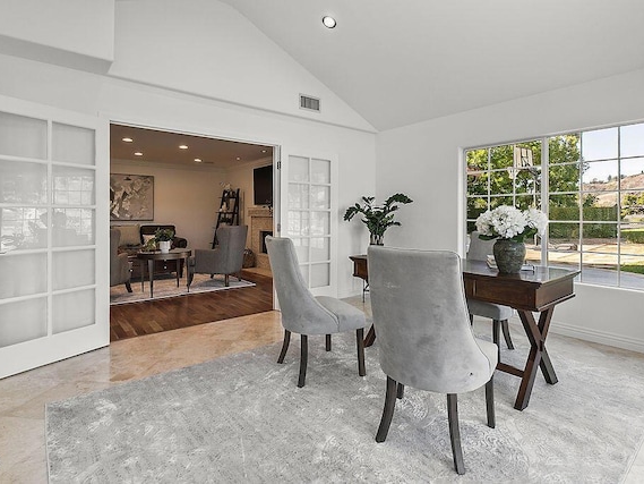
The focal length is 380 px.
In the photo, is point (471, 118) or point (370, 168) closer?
point (471, 118)

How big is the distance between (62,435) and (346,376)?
5.63 feet

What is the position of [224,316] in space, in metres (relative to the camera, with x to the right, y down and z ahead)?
(-1.13, 0.87, 4.36)

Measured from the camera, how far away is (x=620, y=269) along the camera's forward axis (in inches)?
138

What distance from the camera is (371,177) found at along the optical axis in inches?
222

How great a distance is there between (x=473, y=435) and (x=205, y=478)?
4.44 feet

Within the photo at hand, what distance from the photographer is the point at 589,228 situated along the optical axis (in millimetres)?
3702

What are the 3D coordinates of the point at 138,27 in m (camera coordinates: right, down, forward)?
(-1.66, -1.93, 3.37)

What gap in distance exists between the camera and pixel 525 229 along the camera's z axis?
243cm

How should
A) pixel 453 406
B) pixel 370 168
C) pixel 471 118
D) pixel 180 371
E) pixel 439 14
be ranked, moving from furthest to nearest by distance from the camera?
1. pixel 370 168
2. pixel 471 118
3. pixel 439 14
4. pixel 180 371
5. pixel 453 406

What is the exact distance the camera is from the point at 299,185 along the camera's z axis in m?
4.80

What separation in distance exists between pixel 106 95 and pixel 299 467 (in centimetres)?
334

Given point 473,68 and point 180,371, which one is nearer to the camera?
point 180,371

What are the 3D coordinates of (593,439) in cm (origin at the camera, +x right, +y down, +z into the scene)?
(140, 102, 199)

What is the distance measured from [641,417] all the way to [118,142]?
769 cm

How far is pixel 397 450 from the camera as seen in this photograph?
1861mm

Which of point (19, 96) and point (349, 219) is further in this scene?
point (349, 219)

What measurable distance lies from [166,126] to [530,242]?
392cm

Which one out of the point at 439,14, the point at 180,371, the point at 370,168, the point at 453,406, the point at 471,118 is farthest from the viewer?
the point at 370,168

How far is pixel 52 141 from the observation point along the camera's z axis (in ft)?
9.48

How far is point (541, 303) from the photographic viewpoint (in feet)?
7.22

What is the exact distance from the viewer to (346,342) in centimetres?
346

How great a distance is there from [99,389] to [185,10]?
3.48 metres
